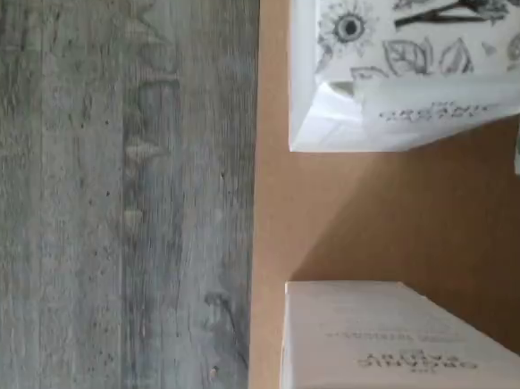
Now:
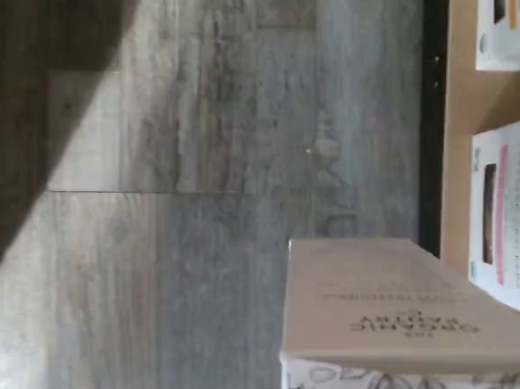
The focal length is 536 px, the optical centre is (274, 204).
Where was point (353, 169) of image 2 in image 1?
[174, 19]
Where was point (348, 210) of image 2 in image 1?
[167, 74]
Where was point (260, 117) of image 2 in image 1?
out of view
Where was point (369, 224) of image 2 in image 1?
[196, 94]
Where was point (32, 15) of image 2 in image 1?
out of view
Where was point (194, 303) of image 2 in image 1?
out of view
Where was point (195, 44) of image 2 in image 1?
out of view
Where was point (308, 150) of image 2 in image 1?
out of view
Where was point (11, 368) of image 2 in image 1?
out of view
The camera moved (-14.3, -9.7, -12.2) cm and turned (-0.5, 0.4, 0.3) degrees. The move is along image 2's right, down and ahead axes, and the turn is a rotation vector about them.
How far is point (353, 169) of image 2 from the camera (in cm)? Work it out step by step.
Same point in image 1: (174, 19)
Lens distortion: small
Without the rotation = (174, 19) rotated by (0.5, -0.4, -0.3) degrees = (169, 14)
Shift in x = 169 − 353 = -184 px
Pixels from centre = 169 − 274 = -105 px
Depth = (focal length × move right − pixels from centre × move ahead) ÷ shift = (536 × (-14.3) − (-105) × (-12.2)) ÷ (-184) = (-7664.8 − 1281) ÷ (-184) = -8945.8 ÷ (-184) = 48.6 cm
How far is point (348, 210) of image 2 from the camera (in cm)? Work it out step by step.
Same point in image 1: (167, 74)
Lens distortion: small
Without the rotation = (167, 74) rotated by (0.5, -0.4, -0.3) degrees = (162, 69)
Shift in x = 162 − 348 = -186 px
Pixels from centre = 162 − 274 = -112 px
Depth = (focal length × move right − pixels from centre × move ahead) ÷ shift = (536 × (-14.3) − (-112) × (-12.2)) ÷ (-186) = (-7664.8 − 1366.4) ÷ (-186) = -9031.2 ÷ (-186) = 48.6 cm
